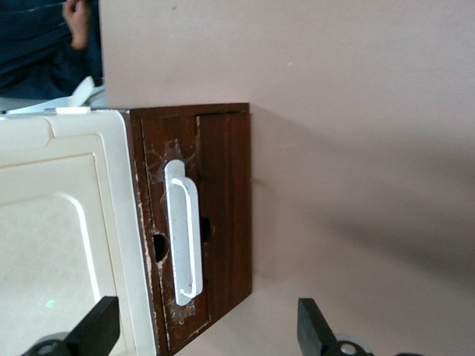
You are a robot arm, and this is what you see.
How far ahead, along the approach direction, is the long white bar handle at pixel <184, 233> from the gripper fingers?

~231 mm

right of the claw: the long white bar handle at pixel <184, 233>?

no

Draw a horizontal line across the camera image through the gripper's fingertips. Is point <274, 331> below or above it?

below

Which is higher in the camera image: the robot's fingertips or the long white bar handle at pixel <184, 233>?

the long white bar handle at pixel <184, 233>

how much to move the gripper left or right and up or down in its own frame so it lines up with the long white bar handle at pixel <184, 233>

45 mm to the left, 43 mm down

